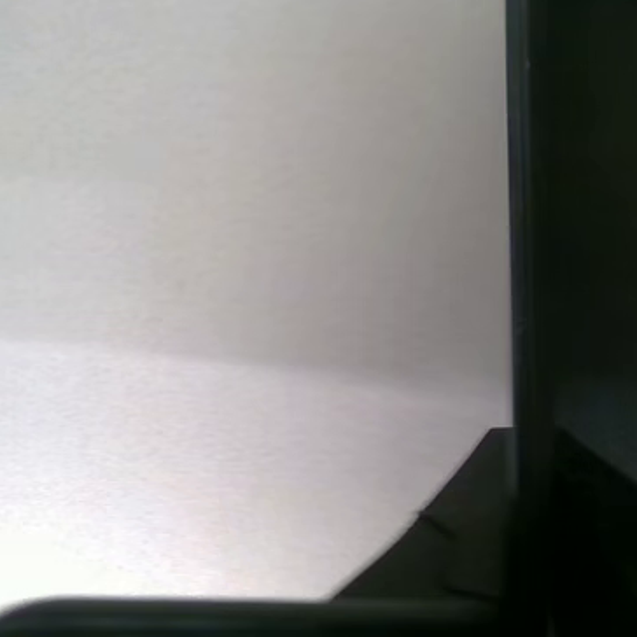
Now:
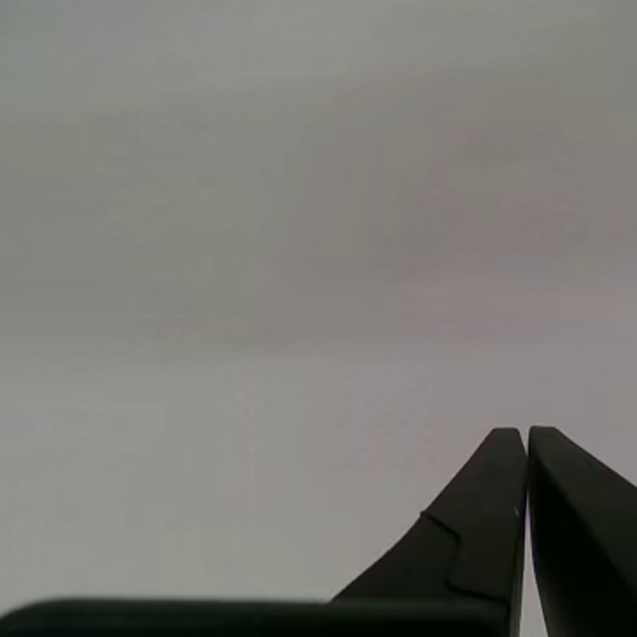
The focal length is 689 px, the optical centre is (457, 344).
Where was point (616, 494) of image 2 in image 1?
on the gripper
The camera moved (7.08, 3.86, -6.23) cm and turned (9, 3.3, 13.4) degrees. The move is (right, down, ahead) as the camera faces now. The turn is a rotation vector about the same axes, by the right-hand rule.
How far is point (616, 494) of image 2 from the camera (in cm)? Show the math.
Match in image 1: it moves with the camera, so can't triangulate
Depth ≈ 7.9 cm
